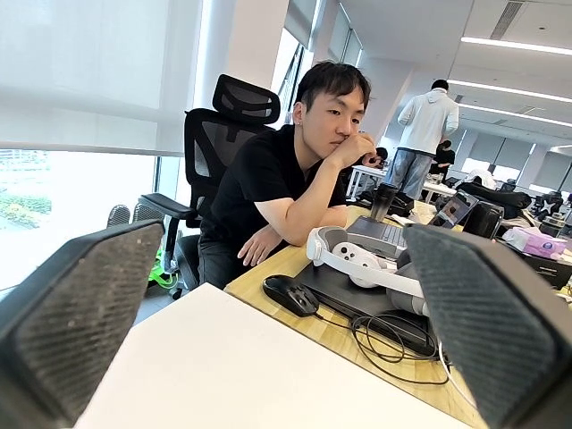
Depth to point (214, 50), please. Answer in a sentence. Measured from the camera, point (214, 50) is 1229 millimeters away.
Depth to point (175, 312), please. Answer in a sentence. Measured from the camera, point (175, 312) is 382 millimeters away.
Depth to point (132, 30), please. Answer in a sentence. Measured from the camera, point (132, 30) is 1101 millimeters away.
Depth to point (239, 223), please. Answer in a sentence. Measured from the camera, point (239, 223) is 877 millimeters away.
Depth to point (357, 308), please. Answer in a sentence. Measured from the camera, point (357, 308) is 464 millimeters away.
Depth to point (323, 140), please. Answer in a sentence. Measured from the camera, point (323, 140) is 722 millimeters away.
